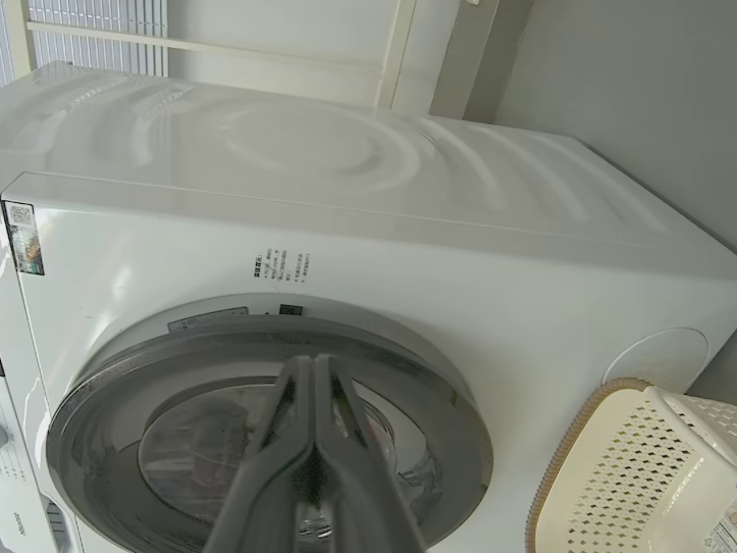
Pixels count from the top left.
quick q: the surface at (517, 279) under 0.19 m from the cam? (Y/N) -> N
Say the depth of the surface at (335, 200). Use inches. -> about 17.9 in
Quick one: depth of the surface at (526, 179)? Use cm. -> about 58.5 cm
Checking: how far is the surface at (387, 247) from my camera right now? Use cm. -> about 41.5 cm
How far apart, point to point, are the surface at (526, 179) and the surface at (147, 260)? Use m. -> about 0.415 m
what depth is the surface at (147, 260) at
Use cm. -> about 39.5 cm
